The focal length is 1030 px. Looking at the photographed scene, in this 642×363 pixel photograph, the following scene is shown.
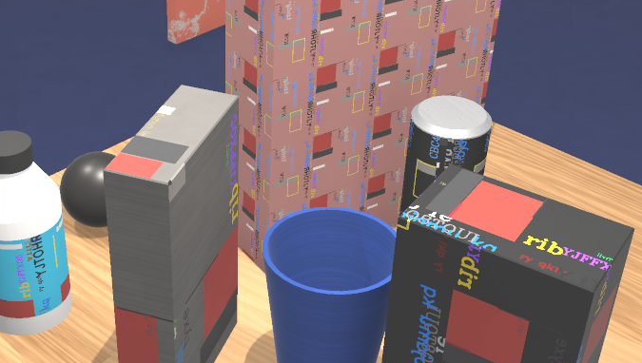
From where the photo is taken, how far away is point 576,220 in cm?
51.5

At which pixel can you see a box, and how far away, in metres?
(174, 248), 0.545 metres

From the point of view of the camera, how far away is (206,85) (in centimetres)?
280.5

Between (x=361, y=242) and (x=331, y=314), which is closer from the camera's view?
(x=331, y=314)

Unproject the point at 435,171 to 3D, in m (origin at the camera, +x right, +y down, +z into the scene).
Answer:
(0.074, -0.007, 0.673)

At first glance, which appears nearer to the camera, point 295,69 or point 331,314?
point 331,314

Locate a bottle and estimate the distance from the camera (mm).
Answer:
[18,238], 630 mm

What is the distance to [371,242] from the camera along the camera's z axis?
0.633 metres

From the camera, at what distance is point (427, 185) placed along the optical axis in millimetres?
681

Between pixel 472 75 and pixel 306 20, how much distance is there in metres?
0.170

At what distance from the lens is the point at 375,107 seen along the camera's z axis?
2.347 feet

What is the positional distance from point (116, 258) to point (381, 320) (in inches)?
6.22

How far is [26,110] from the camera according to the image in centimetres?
264.2

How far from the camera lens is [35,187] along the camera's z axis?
24.84 inches

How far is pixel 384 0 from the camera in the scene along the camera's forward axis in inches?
26.41

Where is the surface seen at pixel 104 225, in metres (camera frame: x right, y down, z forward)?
(-0.161, 0.033, 0.760)

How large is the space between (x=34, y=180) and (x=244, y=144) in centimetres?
14.7

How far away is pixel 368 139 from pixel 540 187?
0.644 ft

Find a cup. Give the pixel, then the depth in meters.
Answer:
(325, 322), 0.581 meters
